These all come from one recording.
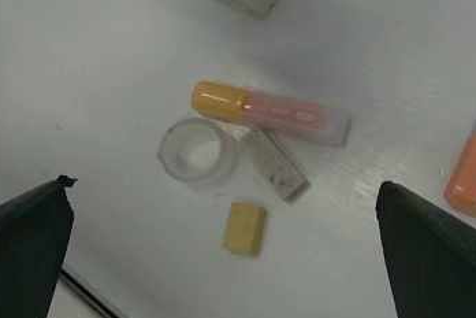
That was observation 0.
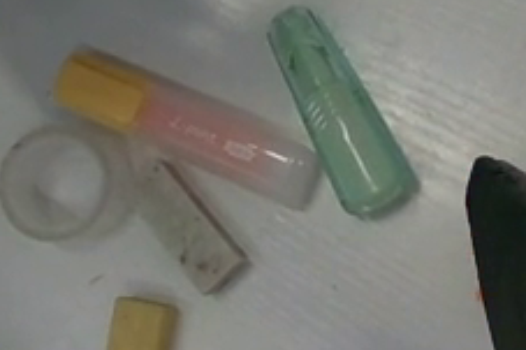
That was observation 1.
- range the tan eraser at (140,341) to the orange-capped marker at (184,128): 8.3 cm.
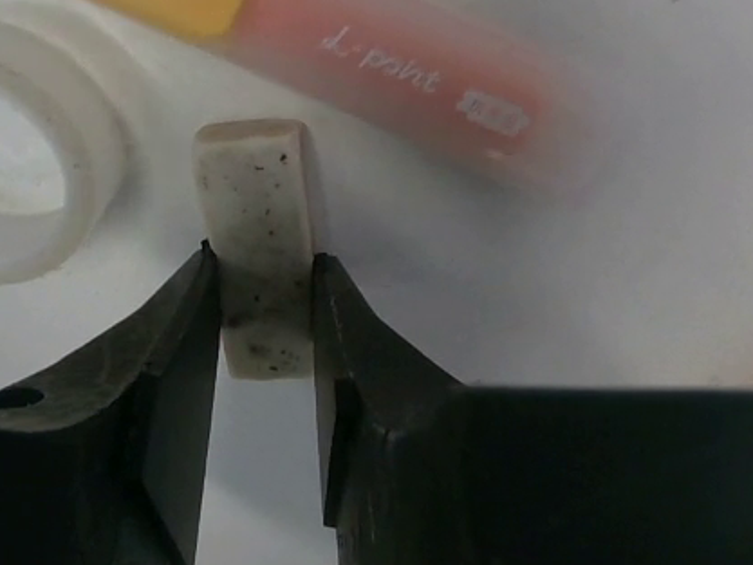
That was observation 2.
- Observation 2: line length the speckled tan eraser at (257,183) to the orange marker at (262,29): 2.9 cm.
